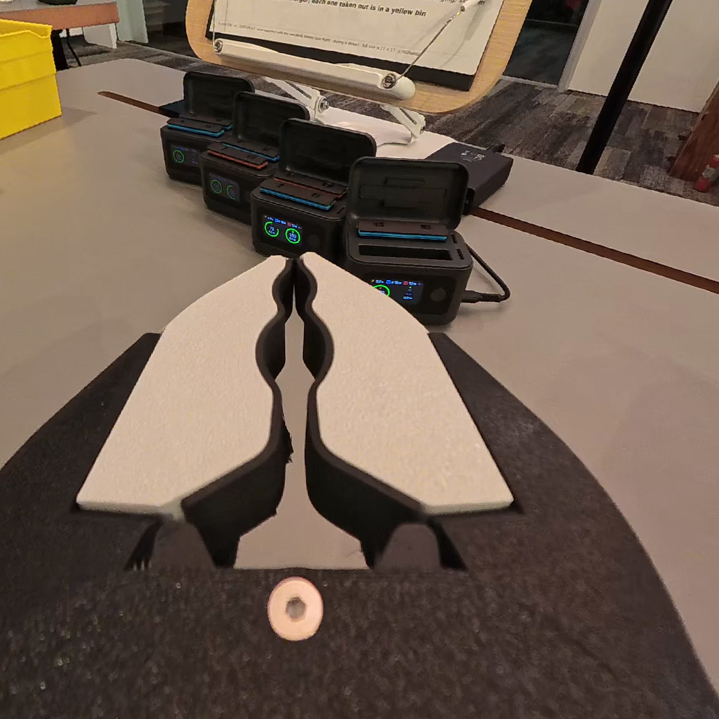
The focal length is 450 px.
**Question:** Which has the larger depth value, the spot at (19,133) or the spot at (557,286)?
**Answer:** The spot at (19,133).

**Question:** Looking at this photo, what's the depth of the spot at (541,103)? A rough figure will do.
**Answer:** 3063 mm.

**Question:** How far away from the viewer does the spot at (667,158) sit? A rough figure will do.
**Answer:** 2454 mm.

